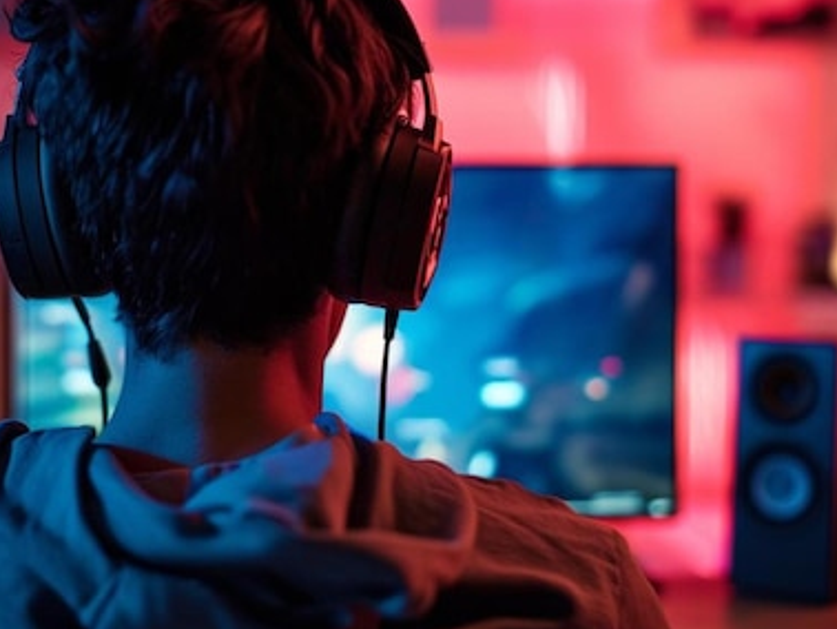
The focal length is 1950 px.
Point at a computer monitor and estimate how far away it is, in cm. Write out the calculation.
Position in the image: (483, 342)
Edge pixels: (12, 375), (676, 322)
Size in the image = √((676 - 12)² + (375 - 322)²) = 666 px
Actual size ≈ 53.9 cm
Depth = focal length · actual size / size in the image = 1950 · 53.9 / 666 = 157.8 cm
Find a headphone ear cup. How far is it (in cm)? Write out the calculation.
Position in the image: (395, 224)
Edge pixels: (370, 304), (421, 131)
Size in the image = √((421 - 370)² + (304 - 131)²) = 180 px
Actual size ≈ 8.8 cm
Depth = focal length · actual size / size in the image = 1950 · 8.8 / 180 = 95.3 cm
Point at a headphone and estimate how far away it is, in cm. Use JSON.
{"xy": [364, 233], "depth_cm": 94.1}
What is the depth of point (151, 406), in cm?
92.3
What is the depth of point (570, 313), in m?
1.576
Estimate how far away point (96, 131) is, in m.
0.916
